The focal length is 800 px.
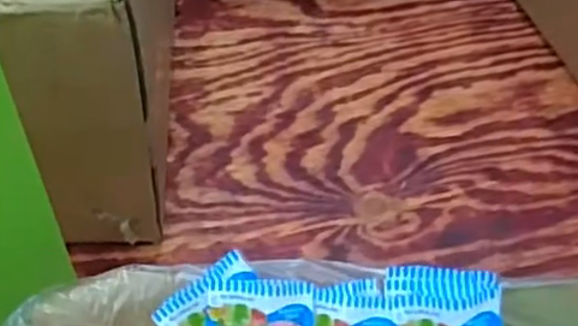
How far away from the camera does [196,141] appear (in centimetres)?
78.9

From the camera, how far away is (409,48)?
35.51 inches

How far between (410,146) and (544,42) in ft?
0.741

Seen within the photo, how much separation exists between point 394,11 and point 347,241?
0.352 meters

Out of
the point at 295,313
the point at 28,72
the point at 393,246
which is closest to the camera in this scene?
the point at 295,313

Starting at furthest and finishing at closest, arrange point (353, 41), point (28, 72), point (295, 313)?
point (353, 41)
point (28, 72)
point (295, 313)

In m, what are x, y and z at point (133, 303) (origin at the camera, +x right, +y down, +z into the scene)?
(-0.090, 0.082, 0.459)

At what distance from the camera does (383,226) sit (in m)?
0.722

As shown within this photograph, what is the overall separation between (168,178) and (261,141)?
103mm

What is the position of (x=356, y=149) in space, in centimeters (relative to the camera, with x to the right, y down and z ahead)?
(6.4, -1.2, 78.9)

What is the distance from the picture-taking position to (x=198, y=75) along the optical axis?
85.0 cm

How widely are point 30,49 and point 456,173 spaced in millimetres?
416

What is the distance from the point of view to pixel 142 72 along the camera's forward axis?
0.553 m

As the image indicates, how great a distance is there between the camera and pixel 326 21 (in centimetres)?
93.3

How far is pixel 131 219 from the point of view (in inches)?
25.50

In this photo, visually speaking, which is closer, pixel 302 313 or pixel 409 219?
pixel 302 313

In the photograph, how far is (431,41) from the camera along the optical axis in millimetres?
914

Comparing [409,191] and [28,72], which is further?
[409,191]

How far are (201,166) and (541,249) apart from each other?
0.312 meters

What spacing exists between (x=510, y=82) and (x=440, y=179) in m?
0.168

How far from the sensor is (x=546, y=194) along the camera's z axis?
0.759m

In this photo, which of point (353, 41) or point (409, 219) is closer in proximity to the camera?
point (409, 219)

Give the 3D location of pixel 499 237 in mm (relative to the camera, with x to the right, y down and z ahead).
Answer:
(182, 65, 719)
